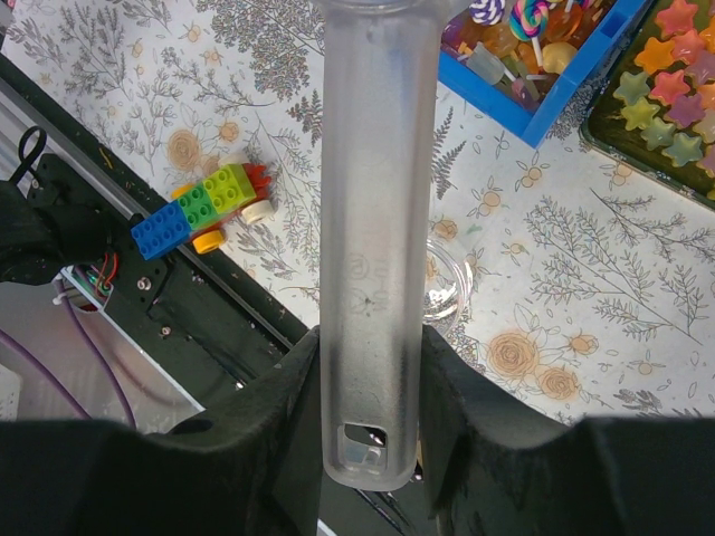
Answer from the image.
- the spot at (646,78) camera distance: 0.312 m
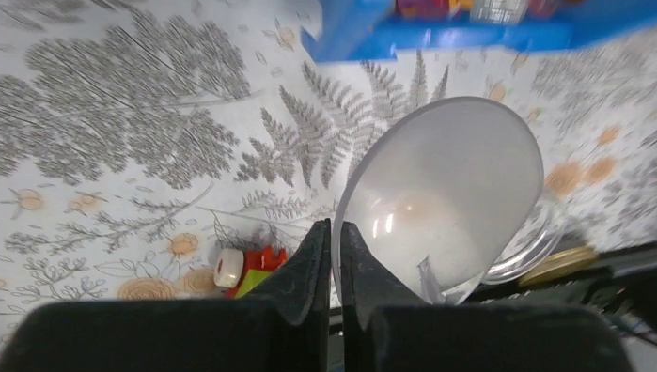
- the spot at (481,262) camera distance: 0.169 m
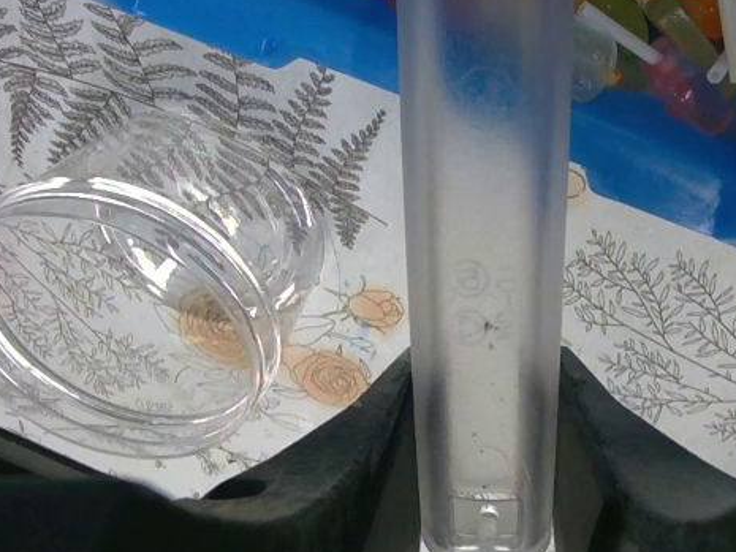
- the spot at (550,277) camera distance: 0.105 m
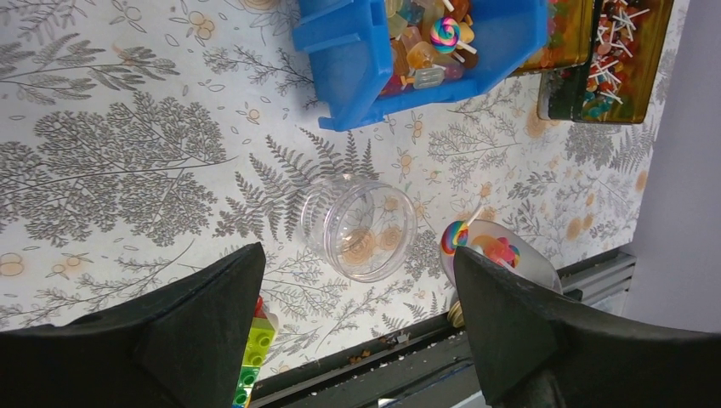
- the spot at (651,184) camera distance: 0.699 m
